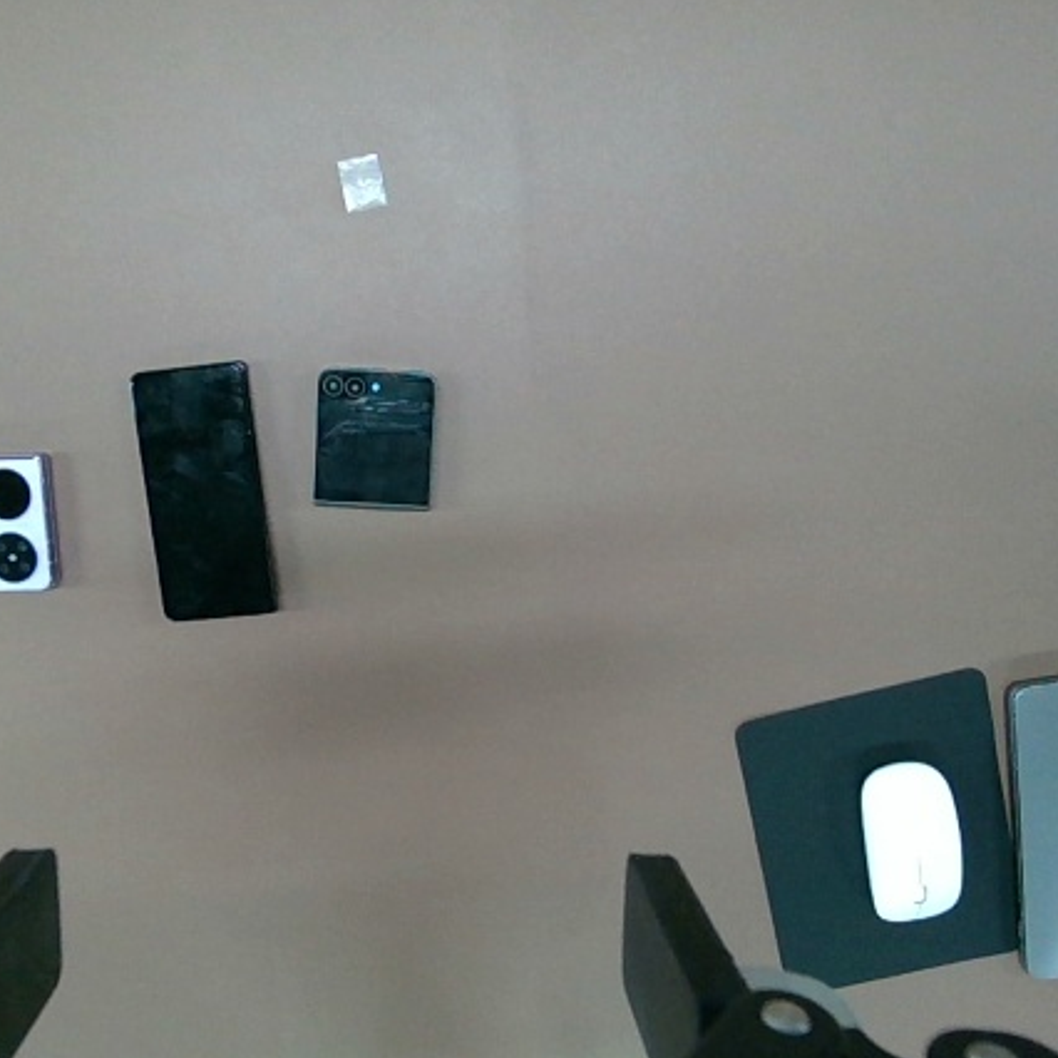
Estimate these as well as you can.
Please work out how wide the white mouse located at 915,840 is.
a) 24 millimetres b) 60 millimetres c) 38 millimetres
b
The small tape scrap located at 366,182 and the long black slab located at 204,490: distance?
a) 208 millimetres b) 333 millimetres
a
